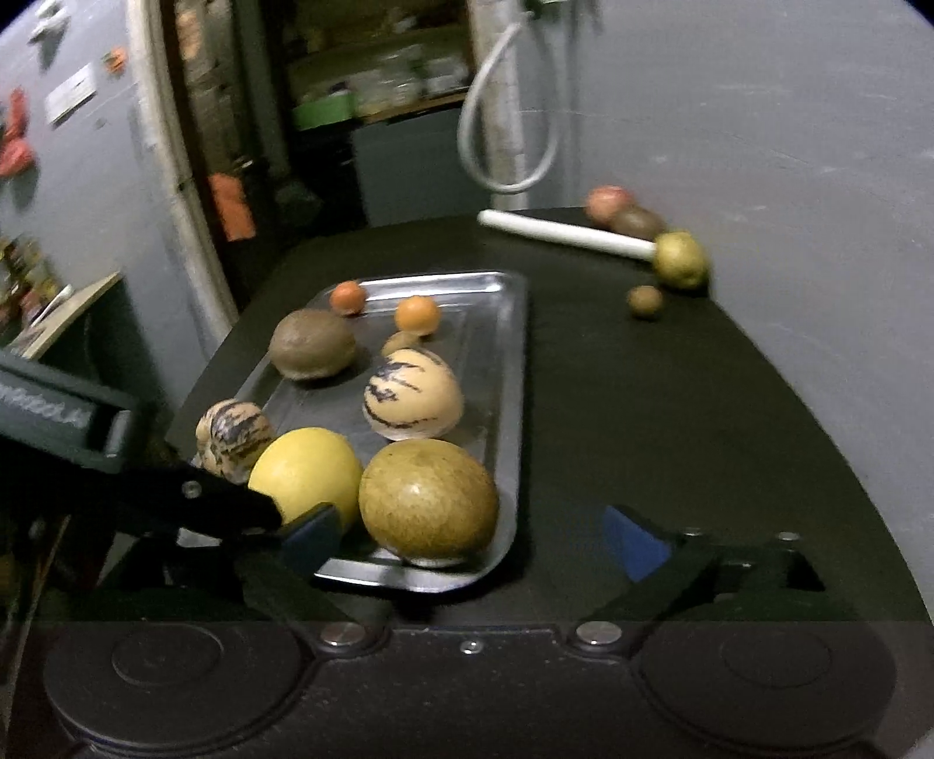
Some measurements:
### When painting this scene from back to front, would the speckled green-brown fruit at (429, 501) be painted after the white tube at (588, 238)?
yes

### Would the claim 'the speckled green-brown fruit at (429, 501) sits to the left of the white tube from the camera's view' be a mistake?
no

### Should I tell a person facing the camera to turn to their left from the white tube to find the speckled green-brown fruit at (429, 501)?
no

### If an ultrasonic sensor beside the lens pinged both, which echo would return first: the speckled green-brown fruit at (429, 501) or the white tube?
the speckled green-brown fruit

